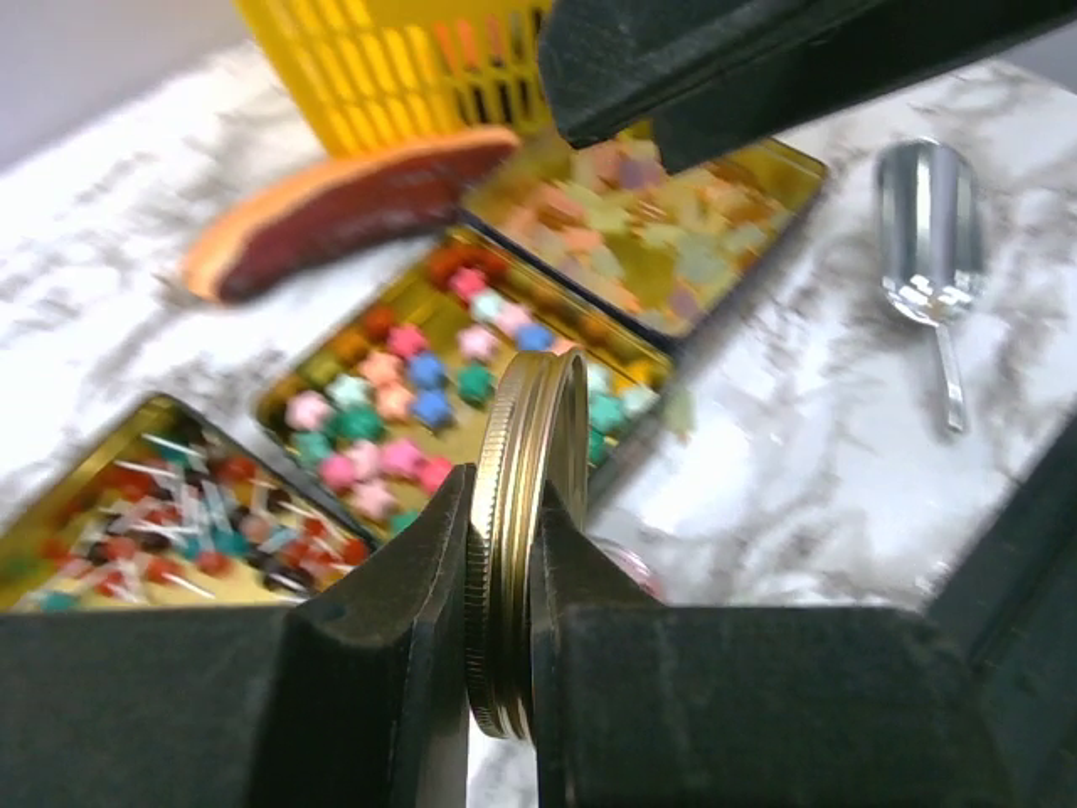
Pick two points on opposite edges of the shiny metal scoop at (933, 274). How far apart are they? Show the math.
Real size ≈ 17.9 cm
Endpoints: (923, 140), (945, 426)
Size in the image = √((945 − 923)² + (426 − 140)²) = 287 px
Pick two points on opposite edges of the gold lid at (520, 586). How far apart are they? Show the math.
Real size ≈ 7.3 cm
Endpoints: (504, 735), (545, 354)
Size in the image = √((545 − 504)² + (735 − 354)²) = 383 px
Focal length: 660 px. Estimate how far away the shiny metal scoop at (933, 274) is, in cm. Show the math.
Depth = focal length × real size ÷ size in the image = 660 × 17.9 ÷ 287 = 41.2 cm
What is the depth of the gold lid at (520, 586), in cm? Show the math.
Depth = focal length × real size ÷ size in the image = 660 × 7.3 ÷ 383 = 12.6 cm
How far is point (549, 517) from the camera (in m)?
0.115
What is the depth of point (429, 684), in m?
0.061
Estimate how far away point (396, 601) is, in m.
0.080
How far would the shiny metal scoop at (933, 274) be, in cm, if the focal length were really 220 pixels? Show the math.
Depth = focal length × real size ÷ size in the image = 220 × 17.9 ÷ 287 = 13.7 cm
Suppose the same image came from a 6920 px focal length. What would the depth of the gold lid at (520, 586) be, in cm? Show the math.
Depth = focal length × real size ÷ size in the image = 6920 × 7.3 ÷ 383 = 131.9 cm
